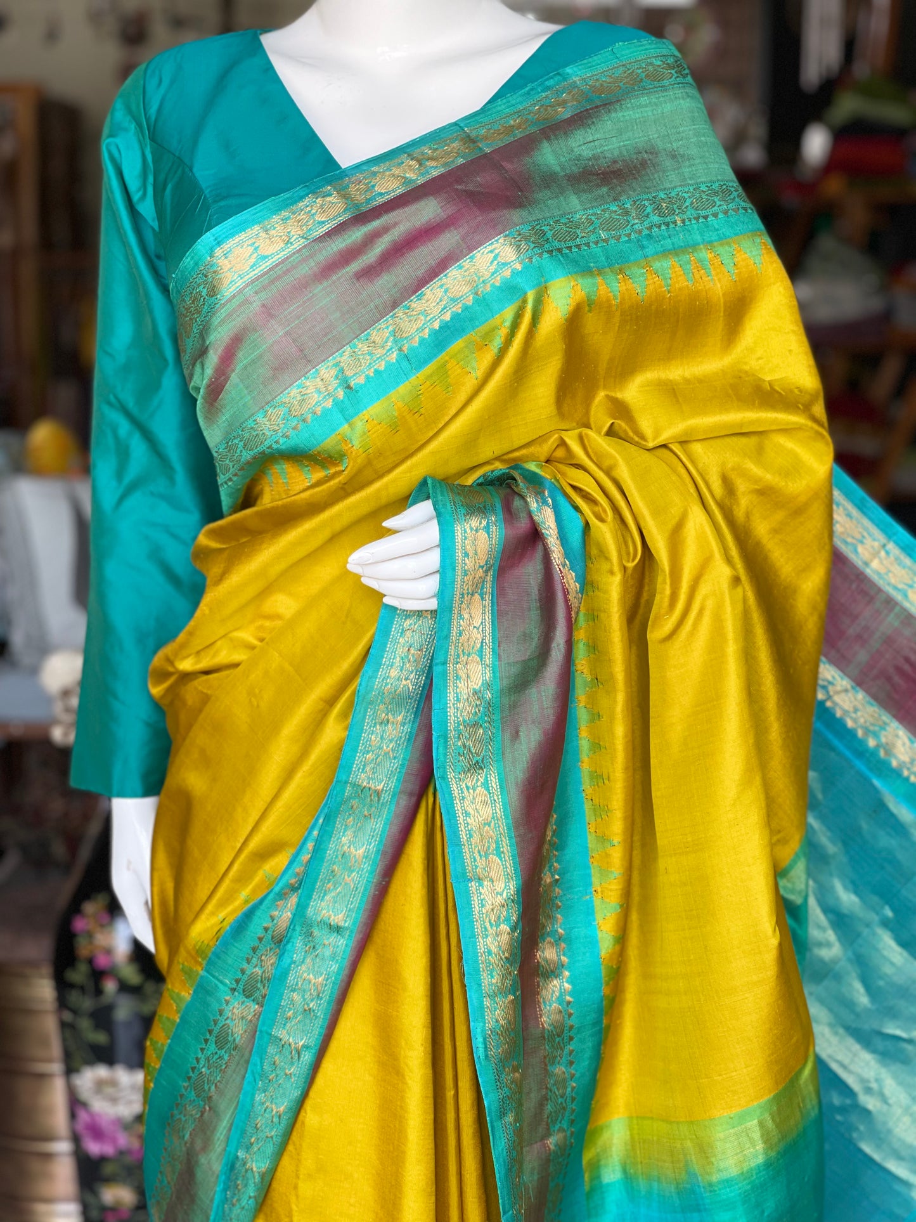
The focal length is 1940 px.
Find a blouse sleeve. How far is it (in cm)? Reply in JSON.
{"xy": [134, 481], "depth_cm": 138.0}
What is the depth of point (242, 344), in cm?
123.6
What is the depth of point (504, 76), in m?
1.296
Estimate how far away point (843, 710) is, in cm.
137.4
